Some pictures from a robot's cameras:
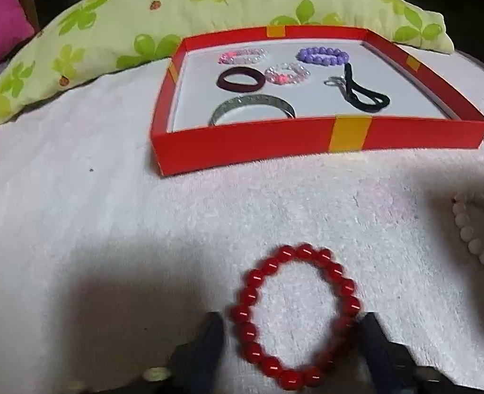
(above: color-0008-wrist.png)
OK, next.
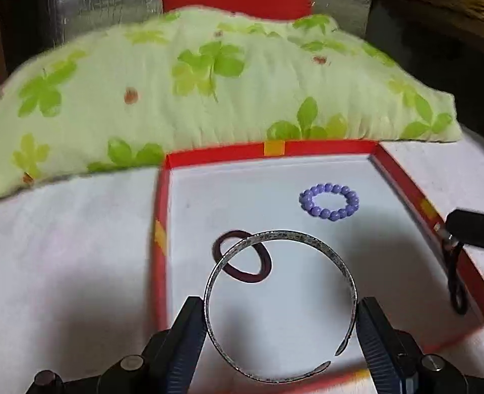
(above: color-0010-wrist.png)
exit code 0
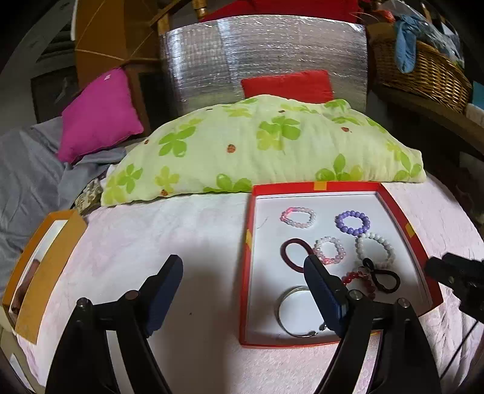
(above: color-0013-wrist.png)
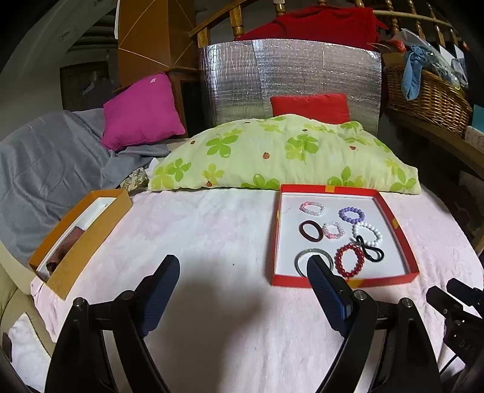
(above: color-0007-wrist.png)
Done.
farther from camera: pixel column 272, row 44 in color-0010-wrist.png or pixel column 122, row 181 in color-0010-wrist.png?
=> Pixel column 272, row 44 in color-0010-wrist.png is farther.
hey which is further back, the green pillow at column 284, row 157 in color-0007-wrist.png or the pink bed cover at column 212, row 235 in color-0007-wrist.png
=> That would be the green pillow.
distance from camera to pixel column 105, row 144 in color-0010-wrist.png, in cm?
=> Depth: 34.3 centimetres.
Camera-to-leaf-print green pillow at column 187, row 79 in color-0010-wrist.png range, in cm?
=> 36.7 centimetres from the camera.
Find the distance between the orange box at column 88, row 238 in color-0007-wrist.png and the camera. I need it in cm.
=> Depth: 32.7 centimetres.
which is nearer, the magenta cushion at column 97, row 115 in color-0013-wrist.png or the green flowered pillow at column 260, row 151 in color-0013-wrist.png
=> The green flowered pillow, I think.
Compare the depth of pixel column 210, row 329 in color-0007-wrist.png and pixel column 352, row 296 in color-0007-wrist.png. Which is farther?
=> Probably pixel column 210, row 329 in color-0007-wrist.png.
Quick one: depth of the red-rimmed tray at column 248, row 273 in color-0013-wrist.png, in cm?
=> It's 21.5 centimetres away.
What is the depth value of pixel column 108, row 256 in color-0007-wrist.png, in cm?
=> It's 33.1 centimetres away.
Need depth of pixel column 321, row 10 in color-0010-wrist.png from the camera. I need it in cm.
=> Maybe 80.0 centimetres.
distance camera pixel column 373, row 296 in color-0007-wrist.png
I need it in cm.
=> Roughly 21.1 centimetres.
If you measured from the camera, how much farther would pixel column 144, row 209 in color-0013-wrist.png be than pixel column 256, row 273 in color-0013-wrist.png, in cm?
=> My estimate is 14.9 centimetres.
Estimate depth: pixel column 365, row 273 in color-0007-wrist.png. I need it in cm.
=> 24.5 centimetres.
